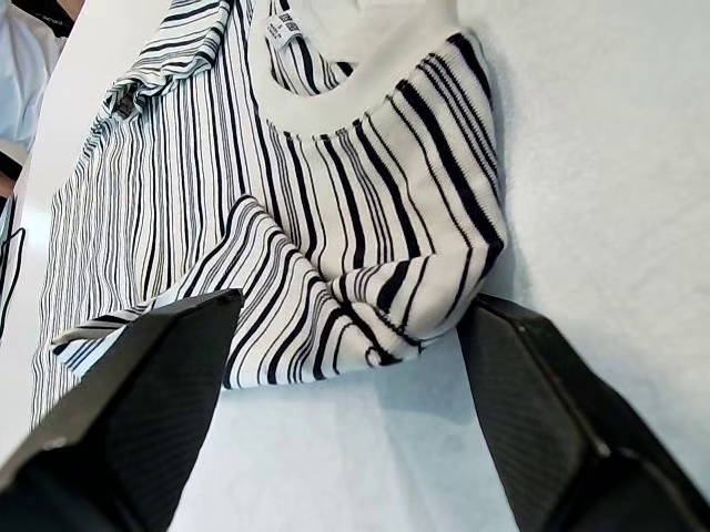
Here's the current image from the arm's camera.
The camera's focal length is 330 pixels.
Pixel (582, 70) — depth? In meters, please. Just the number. 0.094
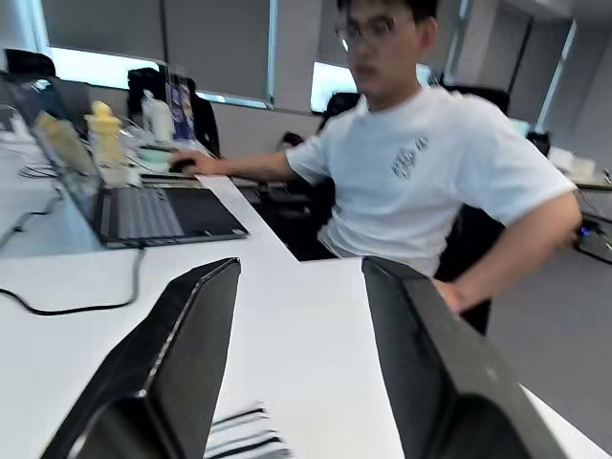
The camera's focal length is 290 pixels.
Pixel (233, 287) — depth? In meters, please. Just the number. 0.098
